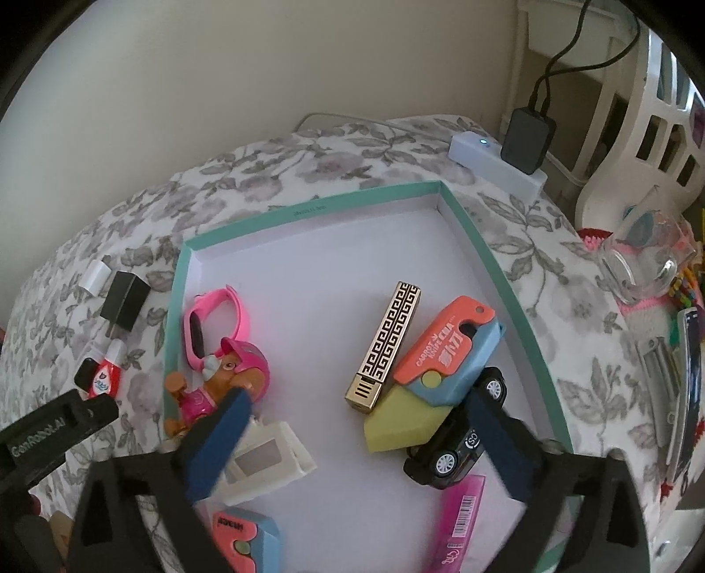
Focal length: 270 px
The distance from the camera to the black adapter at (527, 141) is 186 mm.
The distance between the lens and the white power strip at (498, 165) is 229 mm.
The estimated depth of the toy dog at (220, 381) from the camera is 128 mm.
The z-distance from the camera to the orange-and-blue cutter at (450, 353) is 139 mm.
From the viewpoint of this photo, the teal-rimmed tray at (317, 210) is 207 mm away.
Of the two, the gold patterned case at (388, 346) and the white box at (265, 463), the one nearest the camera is the white box.
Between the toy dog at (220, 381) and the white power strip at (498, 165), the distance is 309 mm.
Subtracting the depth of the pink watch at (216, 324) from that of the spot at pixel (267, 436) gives -59 mm.
